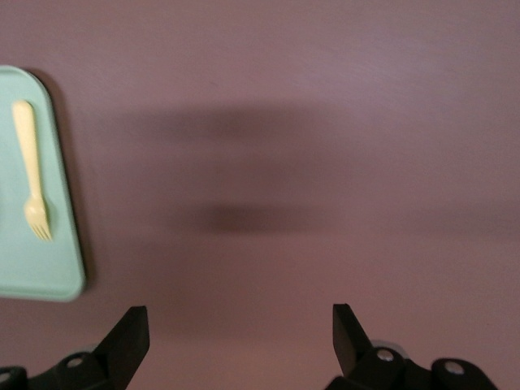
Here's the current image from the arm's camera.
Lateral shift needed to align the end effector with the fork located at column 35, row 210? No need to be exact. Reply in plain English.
The left/right gap between the gripper fingers and the fork located at column 35, row 210 measures 25 cm to the left.
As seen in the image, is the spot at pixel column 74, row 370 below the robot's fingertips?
Yes.
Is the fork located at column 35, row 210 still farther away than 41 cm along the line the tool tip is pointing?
no
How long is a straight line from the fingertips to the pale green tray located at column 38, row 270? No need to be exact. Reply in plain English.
Measured from the fingertips, the pale green tray located at column 38, row 270 is 35 cm away.
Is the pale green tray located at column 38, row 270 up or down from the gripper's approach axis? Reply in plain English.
To aim directly at the pale green tray located at column 38, row 270, the end effector must shift, in its own frame, down.
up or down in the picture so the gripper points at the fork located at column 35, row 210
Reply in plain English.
Pointing the TCP at the fork located at column 35, row 210 means moving it in the image up.
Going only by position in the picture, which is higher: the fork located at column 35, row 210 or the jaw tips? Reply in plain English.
In the picture, the fork located at column 35, row 210 appears higher than the jaw tips.
